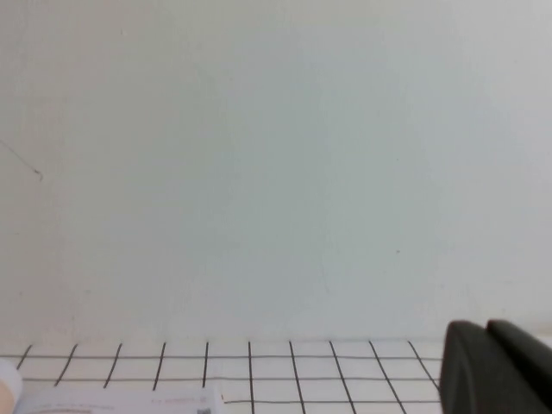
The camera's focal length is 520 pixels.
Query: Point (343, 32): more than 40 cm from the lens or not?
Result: yes
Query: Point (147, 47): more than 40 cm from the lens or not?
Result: yes
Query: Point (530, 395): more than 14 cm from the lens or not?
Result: no
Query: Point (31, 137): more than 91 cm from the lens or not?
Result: no
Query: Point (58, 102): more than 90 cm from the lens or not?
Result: no
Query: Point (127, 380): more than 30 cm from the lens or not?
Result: yes
